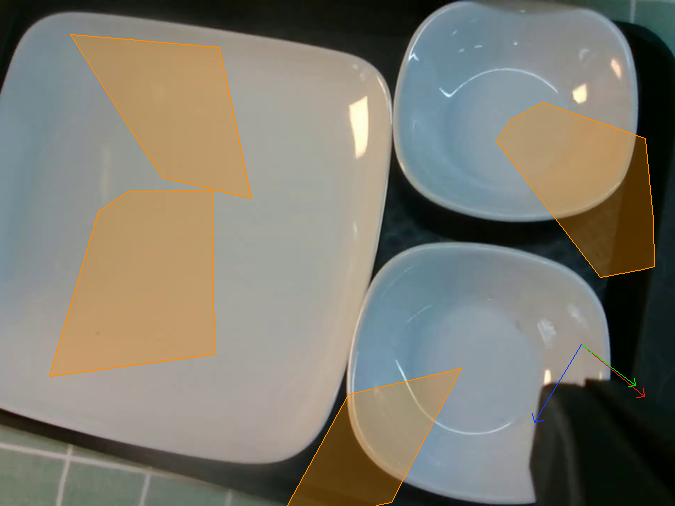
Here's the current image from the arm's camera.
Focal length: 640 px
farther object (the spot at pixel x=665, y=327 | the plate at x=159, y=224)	plate at x=159, y=224
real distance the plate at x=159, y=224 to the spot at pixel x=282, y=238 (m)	0.074
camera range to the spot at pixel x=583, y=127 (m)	0.363
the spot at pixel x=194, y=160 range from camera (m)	0.383
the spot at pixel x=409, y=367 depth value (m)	0.343
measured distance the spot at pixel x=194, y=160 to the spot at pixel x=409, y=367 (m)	0.176
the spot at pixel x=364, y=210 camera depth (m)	0.367
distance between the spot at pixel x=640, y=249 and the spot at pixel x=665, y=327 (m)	0.042
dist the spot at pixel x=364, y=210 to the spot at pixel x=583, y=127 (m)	0.133
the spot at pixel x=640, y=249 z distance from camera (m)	0.332
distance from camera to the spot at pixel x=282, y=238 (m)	0.368
